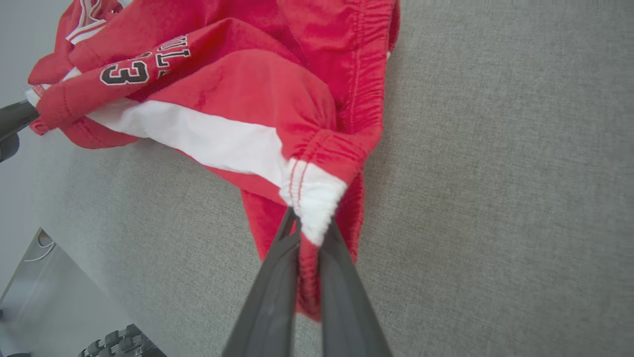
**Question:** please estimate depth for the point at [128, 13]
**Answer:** 184 mm.

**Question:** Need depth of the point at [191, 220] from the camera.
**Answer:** 187 mm.

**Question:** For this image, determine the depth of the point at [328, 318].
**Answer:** 58 mm.

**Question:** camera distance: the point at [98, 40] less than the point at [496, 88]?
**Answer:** No.

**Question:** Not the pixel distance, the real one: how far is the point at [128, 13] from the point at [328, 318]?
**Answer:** 256 mm.

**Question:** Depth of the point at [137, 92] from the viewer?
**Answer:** 181 mm.

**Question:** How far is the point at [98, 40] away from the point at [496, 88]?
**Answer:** 282 mm.

